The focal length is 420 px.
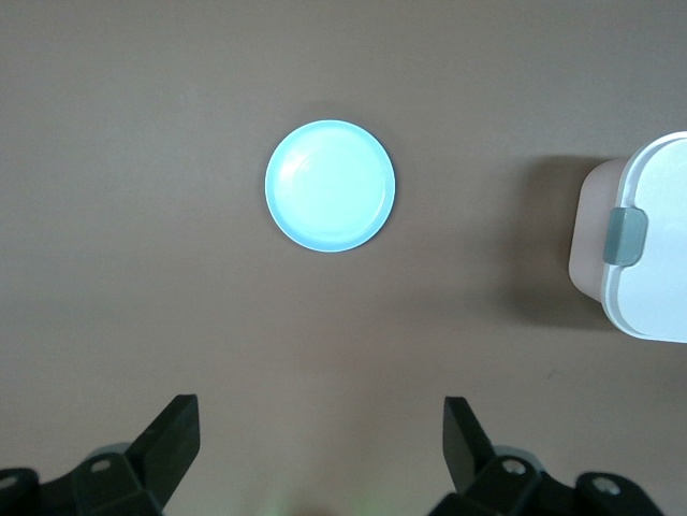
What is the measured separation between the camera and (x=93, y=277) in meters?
0.637

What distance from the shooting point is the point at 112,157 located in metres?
0.606

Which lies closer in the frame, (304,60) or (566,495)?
(566,495)

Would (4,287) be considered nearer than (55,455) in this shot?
Yes

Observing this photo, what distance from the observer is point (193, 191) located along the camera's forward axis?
614mm

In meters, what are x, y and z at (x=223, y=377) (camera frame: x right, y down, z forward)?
(-0.196, 0.184, 0.662)

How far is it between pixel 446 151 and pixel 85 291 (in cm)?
58.8

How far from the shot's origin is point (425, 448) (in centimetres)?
68.0

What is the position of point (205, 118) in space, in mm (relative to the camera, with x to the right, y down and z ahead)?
(-204, -207, 596)

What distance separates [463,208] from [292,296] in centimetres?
28.8

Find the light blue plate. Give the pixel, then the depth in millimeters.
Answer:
(330, 185), 606 millimeters

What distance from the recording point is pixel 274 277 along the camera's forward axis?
63.4 centimetres

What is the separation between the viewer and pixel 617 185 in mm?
488

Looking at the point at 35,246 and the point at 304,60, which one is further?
the point at 35,246

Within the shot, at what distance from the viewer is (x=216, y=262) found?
0.631m

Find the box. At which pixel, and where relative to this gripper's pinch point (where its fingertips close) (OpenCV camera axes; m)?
(645, 242), offset (0.347, -0.085, 0.300)

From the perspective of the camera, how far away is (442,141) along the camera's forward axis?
59.9 cm

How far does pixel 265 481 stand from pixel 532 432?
0.449m

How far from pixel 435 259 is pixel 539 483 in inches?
21.16
